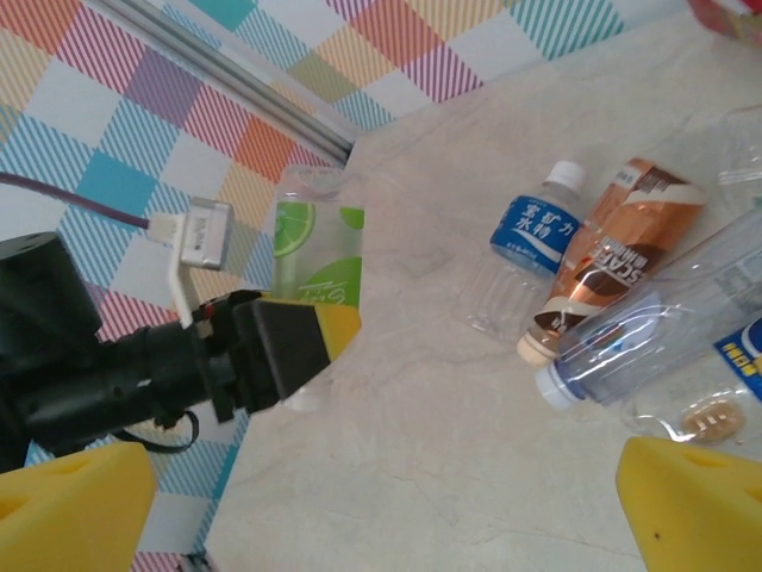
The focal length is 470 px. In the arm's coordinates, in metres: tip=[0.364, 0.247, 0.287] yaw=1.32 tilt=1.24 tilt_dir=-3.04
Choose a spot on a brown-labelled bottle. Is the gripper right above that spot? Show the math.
Brown-labelled bottle: at (614, 255)
Spot straight below the gripper: (756, 565)
Gap right in the picture ≈ 0.006 m (measured parallel to the ground, though from here the point appears left of the landing spot)
Gap up in the picture ≈ 0.176 m
Picture right, in the arm's axes = (cos(yaw), sin(yaw)) = (cos(1.32), sin(1.32)) = (0.248, 0.969)
Picture up, in the arm's axes = (-sin(yaw), cos(yaw)) = (-0.969, 0.248)
Move = gap right * picture right + gap up * picture up = 0.006 * (0.248, 0.969) + 0.176 * (-0.969, 0.248) = (-0.169, 0.049) m
Target = tip + move = (0.364, 0.247) + (-0.169, 0.049) = (0.195, 0.296) m
Length of the move = sqrt((-0.169)^2 + 0.049^2) = 0.176 m
Lined up (within 0.02 m)? 0.176 >= 0.02, so no
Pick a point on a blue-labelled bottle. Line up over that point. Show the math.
Blue-labelled bottle: at (531, 237)
Spot straight below the gripper: (756, 565)
Gap right in the picture ≈ -0.044 m
Gap up in the picture ≈ 0.220 m
Picture right, in the arm's axes = (cos(yaw), sin(yaw)) = (cos(1.32), sin(1.32)) = (0.248, 0.969)
Picture up, in the arm's axes = (-sin(yaw), cos(yaw)) = (-0.969, 0.248)
Move = gap right * picture right + gap up * picture up = -0.044 * (0.248, 0.969) + 0.220 * (-0.969, 0.248) = (-0.224, 0.012) m
Target = tip + move = (0.364, 0.247) + (-0.224, 0.012) = (0.140, 0.259) m
Length of the move = sqrt((-0.224)^2 + 0.012^2) = 0.224 m
Lined up before moving (within 0.02 m)? 0.224 >= 0.02, so no
